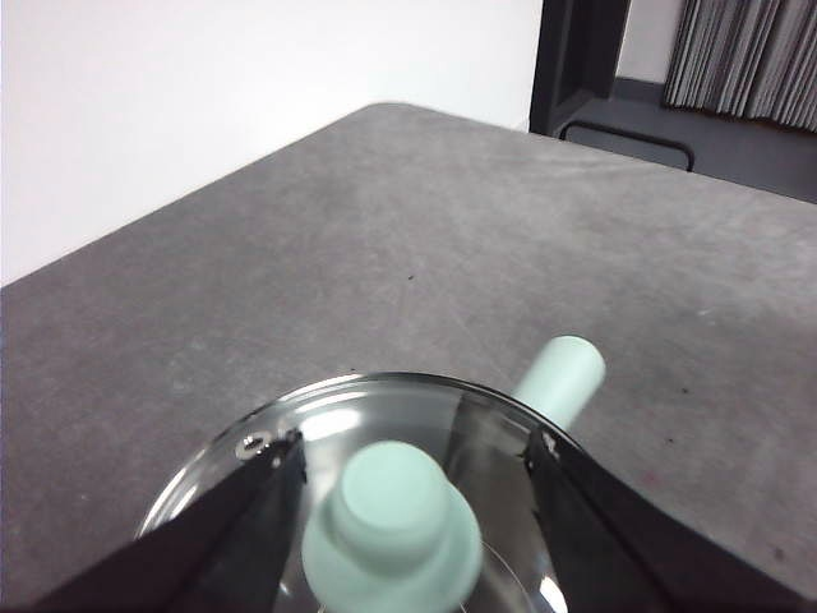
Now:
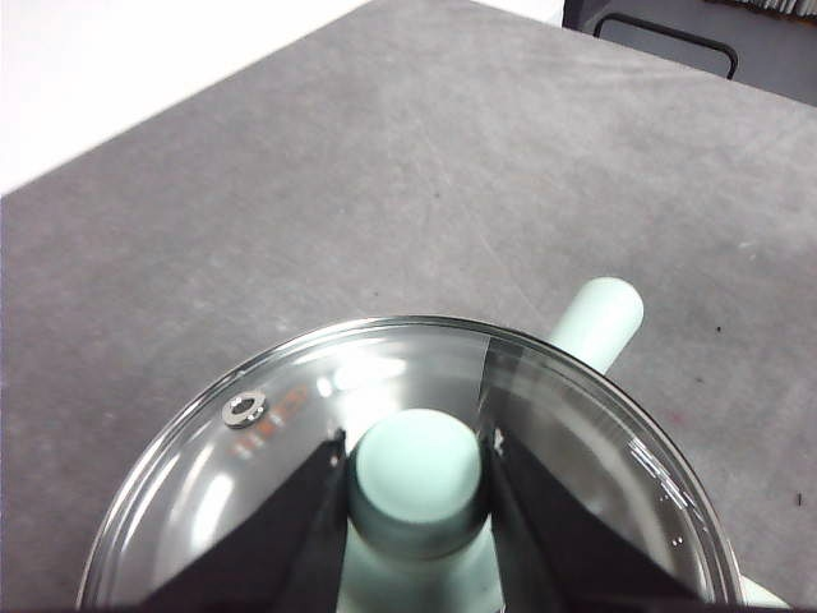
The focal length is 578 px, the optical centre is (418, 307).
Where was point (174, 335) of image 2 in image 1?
[152, 416]
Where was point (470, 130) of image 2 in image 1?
[441, 220]
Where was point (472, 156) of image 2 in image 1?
[444, 242]
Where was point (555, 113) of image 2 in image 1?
[520, 202]
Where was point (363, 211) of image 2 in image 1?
[340, 294]
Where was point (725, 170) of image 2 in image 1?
[680, 247]
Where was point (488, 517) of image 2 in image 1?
moved
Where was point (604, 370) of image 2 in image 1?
[564, 419]
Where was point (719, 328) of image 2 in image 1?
[685, 390]
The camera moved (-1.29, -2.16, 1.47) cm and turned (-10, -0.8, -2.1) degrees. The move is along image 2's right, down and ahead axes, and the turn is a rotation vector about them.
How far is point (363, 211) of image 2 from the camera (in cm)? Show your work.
Match in image 1: (340, 294)
Lens distortion: small
With the camera's turn undone = (340, 294) rotated by (10, 0.8, 2.1) degrees = (349, 189)
Parallax in y = 189 - 211 = -22 px
Pixels from centre = 189 - 307 = -118 px
Depth = (focal length · move down - pixels from centre · move ahead) / parallax = (578 · (-2.16) - (-118) · 1.47) / (-22) = (-1248.48 - (-173.46)) / (-22) = -1075.02 / (-22) = 48.9 cm
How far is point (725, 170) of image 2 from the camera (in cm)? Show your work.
Match in image 1: (680, 247)
Lens distortion: small
With the camera's turn undone = (680, 247) rotated by (10, 0.8, 2.1) degrees = (703, 152)
Parallax in x = 703 - 725 = -22 px
Pixels from centre = 703 - 418 = 285 px
Depth = (focal length · move right - pixels from centre · move ahead) / parallax = (578 · (-1.29) - 285 · 1.47) / (-22) = (-745.62 - 418.95) / (-22) = -1164.57 / (-22) = 52.9 cm
